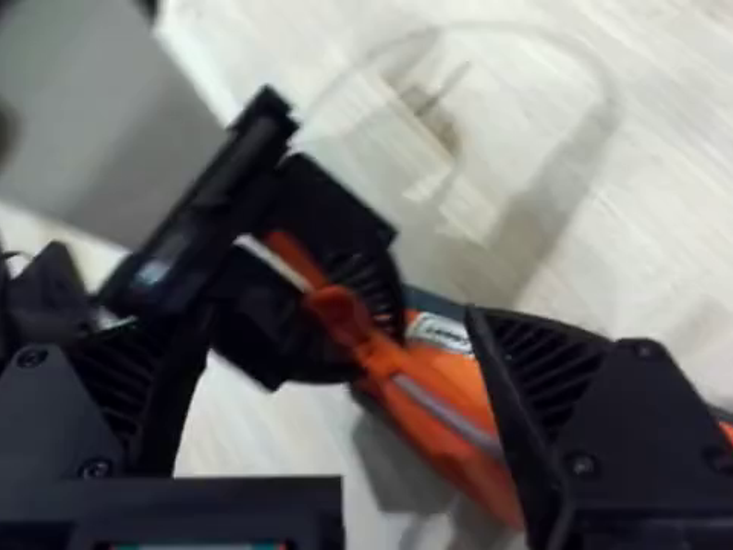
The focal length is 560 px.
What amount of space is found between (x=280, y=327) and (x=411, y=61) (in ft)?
0.72

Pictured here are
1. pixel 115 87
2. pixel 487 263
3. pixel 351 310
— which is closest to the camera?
pixel 115 87

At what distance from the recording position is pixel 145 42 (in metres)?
0.12

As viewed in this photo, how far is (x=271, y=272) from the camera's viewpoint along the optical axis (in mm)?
223

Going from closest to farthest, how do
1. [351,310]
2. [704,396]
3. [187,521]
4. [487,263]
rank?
[187,521]
[351,310]
[704,396]
[487,263]

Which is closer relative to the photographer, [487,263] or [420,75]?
[487,263]

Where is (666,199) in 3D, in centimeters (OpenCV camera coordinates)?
(15.0, -3.8, 28.9)

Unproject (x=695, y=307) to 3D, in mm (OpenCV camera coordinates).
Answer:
(156, 16, 275)

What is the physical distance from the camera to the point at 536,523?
0.12 m

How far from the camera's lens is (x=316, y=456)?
343mm

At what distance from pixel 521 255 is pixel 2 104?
263mm

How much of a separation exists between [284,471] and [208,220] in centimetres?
21.0

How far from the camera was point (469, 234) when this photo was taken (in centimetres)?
32.7

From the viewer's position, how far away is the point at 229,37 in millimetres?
434

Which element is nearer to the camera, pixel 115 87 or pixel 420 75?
pixel 115 87

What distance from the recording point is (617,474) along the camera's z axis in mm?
110

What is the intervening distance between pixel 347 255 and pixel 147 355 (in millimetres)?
100

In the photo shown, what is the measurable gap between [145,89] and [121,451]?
0.09m

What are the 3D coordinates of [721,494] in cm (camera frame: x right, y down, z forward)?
(6.4, 4.0, 10.6)

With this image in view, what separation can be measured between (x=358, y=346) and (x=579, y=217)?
146 mm

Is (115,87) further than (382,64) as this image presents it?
No

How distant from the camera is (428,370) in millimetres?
235

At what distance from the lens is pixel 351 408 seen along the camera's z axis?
0.34 meters
